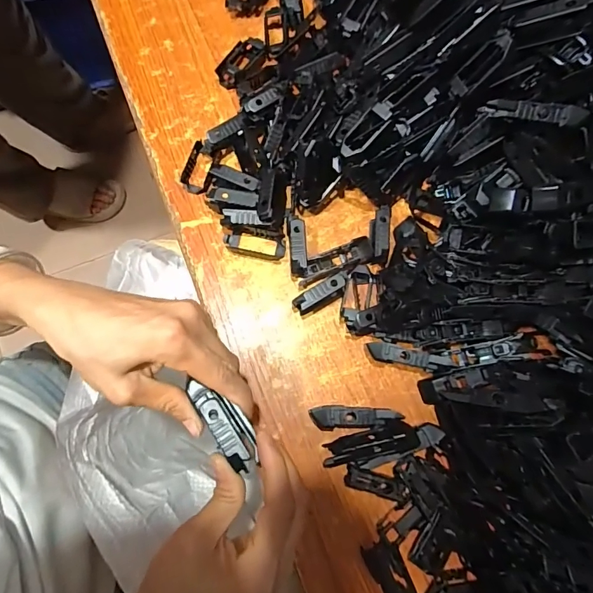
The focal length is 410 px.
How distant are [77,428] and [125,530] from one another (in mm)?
90

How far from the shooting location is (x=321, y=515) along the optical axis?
0.306 m

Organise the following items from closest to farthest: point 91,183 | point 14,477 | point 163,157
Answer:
point 14,477 < point 163,157 < point 91,183

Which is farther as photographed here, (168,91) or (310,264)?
(168,91)

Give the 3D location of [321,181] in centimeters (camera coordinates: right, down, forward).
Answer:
(2.0, -9.3, 33.2)

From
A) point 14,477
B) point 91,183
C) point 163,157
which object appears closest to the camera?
point 14,477

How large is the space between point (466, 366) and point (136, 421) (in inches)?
12.53

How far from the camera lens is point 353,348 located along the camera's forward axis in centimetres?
33.3

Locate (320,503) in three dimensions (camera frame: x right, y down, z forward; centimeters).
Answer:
(1.8, 15.2, 30.7)

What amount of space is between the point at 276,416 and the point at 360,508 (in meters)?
0.089

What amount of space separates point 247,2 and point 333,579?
19.70 inches

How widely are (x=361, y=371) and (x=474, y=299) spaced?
10.0 centimetres

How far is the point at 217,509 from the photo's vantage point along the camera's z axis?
0.765ft

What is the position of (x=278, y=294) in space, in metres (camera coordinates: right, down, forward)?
(-0.015, -0.002, 0.339)

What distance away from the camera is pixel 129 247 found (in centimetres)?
41.1

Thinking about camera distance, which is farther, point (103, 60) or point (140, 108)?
point (103, 60)

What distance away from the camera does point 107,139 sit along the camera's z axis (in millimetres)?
982

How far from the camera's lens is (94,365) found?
0.732ft

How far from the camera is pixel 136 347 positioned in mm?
222

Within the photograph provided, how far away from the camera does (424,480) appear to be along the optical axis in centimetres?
30.1

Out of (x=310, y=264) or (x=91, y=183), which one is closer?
(x=310, y=264)

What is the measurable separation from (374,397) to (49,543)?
25.2cm

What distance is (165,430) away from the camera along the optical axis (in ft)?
1.531
